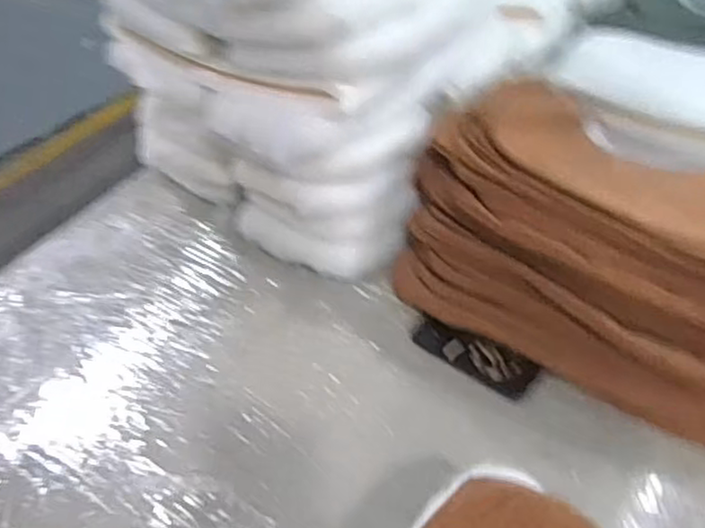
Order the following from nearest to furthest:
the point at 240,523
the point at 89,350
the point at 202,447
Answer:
1. the point at 240,523
2. the point at 202,447
3. the point at 89,350

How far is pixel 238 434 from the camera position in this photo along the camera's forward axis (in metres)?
0.836

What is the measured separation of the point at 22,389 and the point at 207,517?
12.85 inches

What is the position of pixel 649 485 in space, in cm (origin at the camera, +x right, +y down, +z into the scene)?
(31.3, 23.2, 76.1)

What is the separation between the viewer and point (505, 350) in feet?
2.918

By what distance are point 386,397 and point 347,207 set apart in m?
0.253

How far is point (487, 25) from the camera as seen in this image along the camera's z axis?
0.996m

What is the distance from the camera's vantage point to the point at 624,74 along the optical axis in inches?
43.90

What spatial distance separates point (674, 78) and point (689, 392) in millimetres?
549

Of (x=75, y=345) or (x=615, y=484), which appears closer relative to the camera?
(x=615, y=484)

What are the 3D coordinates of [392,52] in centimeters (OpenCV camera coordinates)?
(4.7, -25.7, 80.7)

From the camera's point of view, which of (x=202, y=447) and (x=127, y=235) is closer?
(x=202, y=447)

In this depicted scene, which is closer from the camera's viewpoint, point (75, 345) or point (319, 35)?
point (319, 35)

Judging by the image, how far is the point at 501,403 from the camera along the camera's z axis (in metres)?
0.851

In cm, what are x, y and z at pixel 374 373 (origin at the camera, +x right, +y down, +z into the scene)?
(2.7, 13.9, 89.7)

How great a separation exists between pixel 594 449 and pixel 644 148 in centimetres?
45.3

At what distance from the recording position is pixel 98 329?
971 mm

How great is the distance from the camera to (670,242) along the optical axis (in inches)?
30.85

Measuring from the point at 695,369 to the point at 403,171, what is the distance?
0.426 metres

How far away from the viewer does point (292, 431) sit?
83.9cm

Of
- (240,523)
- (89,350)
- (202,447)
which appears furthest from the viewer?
(89,350)

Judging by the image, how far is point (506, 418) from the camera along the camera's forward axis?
839mm

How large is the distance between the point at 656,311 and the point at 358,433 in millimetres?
368
